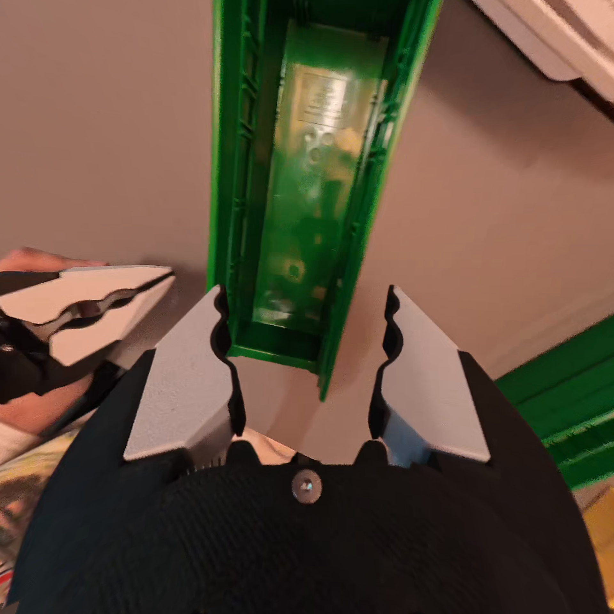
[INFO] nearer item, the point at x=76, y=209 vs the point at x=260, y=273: point at x=260, y=273
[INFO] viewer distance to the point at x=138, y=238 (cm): 33.1
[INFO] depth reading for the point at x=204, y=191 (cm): 30.1
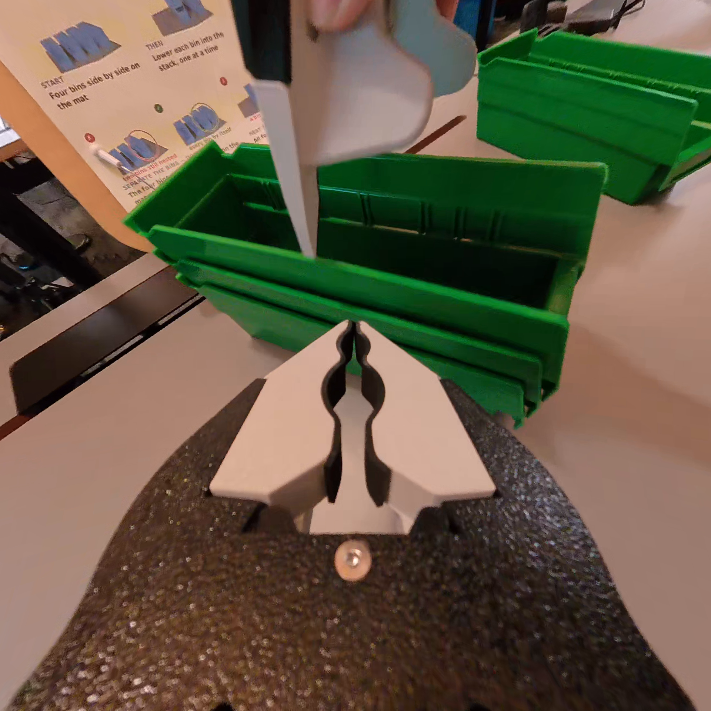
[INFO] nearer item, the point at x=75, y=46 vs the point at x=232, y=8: point at x=232, y=8
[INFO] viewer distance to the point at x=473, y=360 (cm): 15.6
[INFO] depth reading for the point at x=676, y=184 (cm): 36.1
